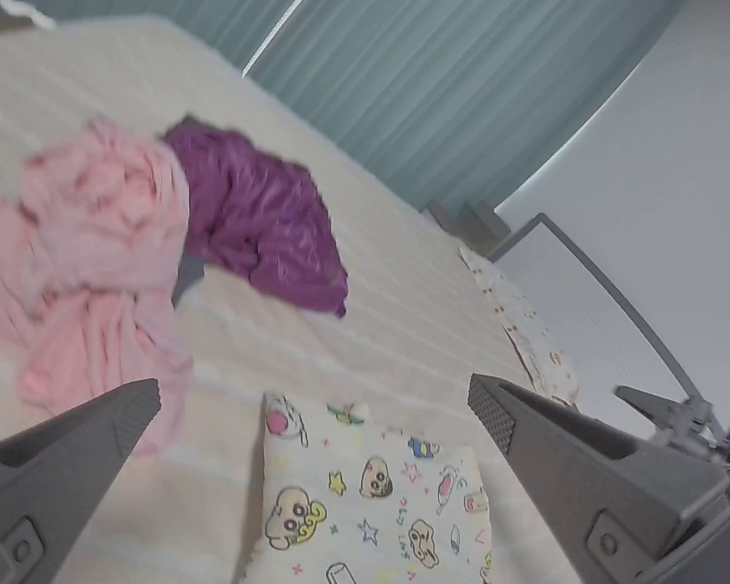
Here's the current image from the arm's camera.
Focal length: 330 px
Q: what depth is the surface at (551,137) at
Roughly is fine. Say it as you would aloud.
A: Six feet
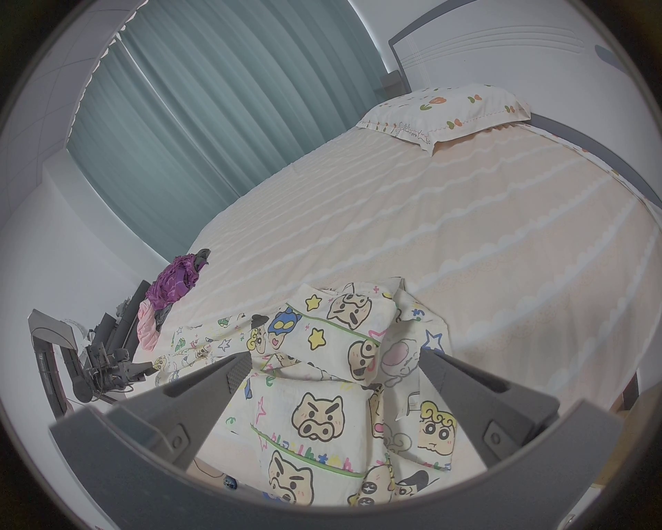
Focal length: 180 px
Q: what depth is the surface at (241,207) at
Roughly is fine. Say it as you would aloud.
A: Three feet
